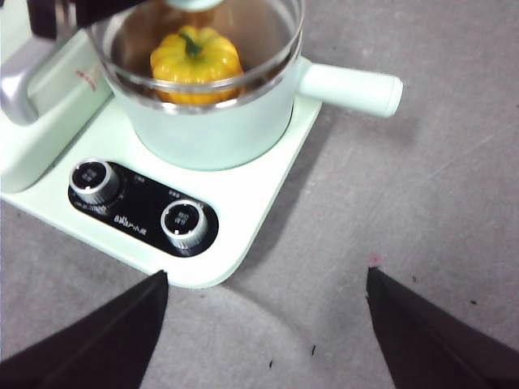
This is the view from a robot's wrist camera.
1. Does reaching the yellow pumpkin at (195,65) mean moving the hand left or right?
Left
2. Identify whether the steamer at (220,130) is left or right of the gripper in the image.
Left
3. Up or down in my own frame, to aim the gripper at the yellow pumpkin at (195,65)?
Up
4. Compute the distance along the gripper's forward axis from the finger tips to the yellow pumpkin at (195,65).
22.5 centimeters
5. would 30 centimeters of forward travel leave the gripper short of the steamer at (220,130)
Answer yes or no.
No
